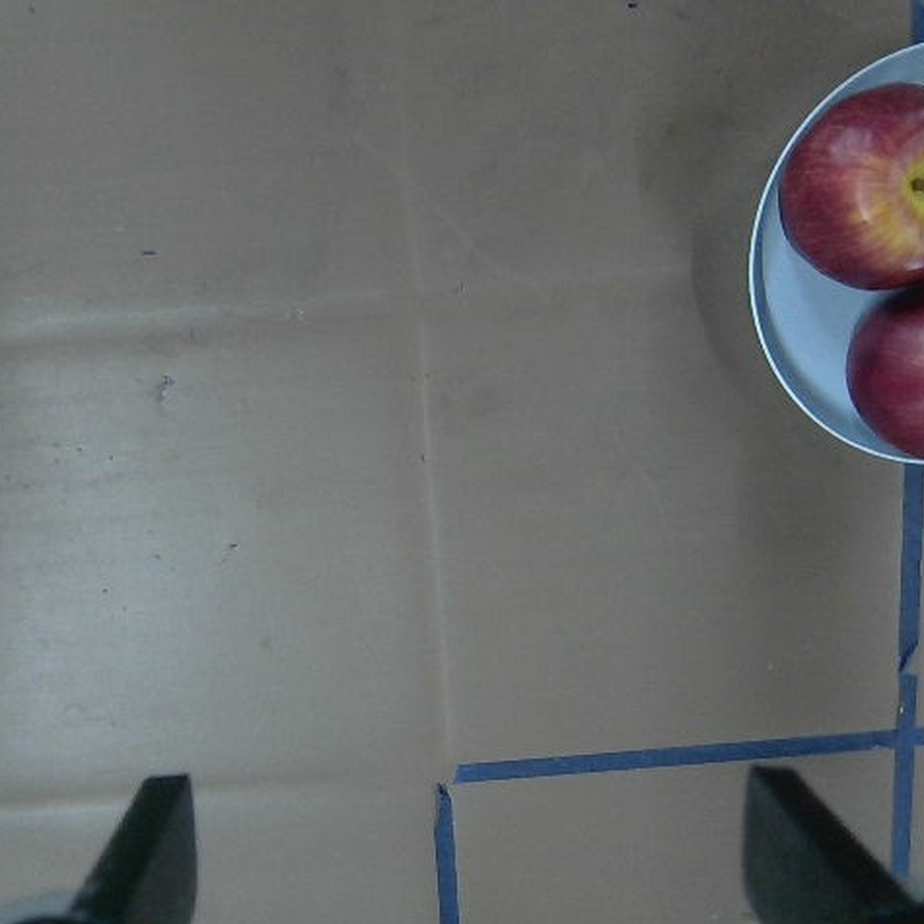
<question>Which side of the fingers is the apple at x=891, y=183 on, and how far over? No need to be exact.</question>
<answer>17 cm to the right</answer>
<question>After a 13 cm push forward along its pointing axis, is the end effector still shy of the apple at x=891, y=183?</question>
<answer>yes</answer>
<question>Seen from my wrist camera, is the apple at x=891, y=183 above or below my line, and how far? No need to be exact.</question>
<answer>15 cm up</answer>
